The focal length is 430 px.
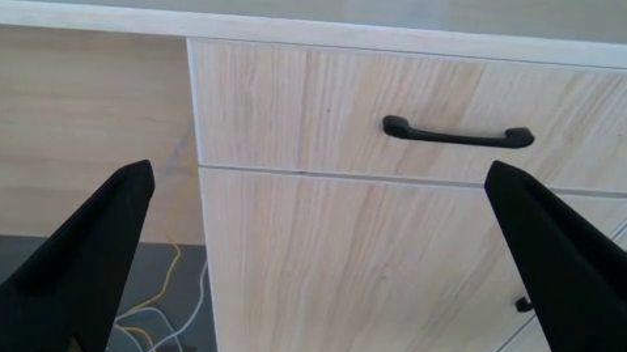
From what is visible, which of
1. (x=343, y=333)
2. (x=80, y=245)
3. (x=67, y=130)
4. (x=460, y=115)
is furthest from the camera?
(x=67, y=130)

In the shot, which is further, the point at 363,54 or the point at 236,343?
the point at 236,343

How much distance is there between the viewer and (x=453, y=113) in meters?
0.355

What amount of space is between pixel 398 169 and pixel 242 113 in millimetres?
147

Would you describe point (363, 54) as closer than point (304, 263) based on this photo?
Yes

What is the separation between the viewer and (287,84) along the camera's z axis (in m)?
0.332

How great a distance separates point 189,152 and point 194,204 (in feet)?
0.637

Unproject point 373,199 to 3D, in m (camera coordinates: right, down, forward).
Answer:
(0.058, 0.024, 0.426)

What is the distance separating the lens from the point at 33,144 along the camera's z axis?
1.043 meters

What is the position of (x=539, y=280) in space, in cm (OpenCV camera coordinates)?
(5.4, 2.5, 10.6)

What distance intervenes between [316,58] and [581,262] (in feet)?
0.828

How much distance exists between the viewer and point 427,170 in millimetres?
399

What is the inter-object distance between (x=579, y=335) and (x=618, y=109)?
33.2 cm

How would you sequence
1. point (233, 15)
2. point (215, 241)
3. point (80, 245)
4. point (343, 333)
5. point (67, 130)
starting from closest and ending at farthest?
point (80, 245), point (233, 15), point (215, 241), point (343, 333), point (67, 130)

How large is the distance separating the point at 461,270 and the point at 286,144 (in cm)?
27.7

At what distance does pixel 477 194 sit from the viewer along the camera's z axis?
1.385 feet

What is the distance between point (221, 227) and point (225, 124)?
0.138 metres

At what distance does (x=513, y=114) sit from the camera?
35.7cm

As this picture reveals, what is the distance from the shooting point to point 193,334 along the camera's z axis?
3.695 ft

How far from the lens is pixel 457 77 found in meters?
0.332

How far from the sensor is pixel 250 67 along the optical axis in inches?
12.65

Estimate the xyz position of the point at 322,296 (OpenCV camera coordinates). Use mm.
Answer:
(12, 155, 557)
